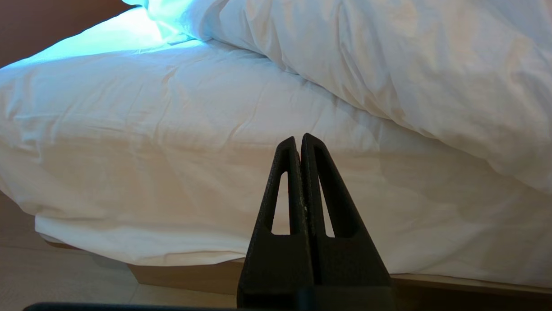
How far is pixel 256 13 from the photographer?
43.2 centimetres

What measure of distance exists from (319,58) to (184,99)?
19.5cm

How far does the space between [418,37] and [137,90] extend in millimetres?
375

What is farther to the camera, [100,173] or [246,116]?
[100,173]

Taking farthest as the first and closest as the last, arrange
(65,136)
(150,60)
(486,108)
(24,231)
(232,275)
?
(24,231) → (232,275) → (150,60) → (65,136) → (486,108)

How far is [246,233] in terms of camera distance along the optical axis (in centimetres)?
46.1

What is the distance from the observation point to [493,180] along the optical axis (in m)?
0.35

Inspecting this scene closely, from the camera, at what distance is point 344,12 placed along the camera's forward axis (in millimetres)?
345

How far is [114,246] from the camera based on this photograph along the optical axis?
0.51 metres

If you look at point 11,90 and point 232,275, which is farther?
point 232,275

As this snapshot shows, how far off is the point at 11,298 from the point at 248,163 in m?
0.84

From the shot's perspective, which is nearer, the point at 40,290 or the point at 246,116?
the point at 246,116

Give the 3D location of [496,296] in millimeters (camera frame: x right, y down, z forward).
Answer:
(347, 223, 460)

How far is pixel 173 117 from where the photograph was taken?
0.40m

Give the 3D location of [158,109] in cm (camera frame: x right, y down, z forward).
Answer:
(-16.5, -6.4, 41.1)

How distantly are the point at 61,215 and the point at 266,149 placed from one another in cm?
42.3

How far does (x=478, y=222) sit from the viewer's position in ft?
1.28

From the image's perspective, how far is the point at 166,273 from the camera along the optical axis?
0.72 meters

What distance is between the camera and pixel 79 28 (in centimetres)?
161.3

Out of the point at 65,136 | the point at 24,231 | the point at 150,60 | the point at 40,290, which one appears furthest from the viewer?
the point at 24,231

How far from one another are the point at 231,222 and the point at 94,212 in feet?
0.88

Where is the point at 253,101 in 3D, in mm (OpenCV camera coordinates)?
(-31, -74, 405)

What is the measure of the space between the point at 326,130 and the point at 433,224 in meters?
0.20
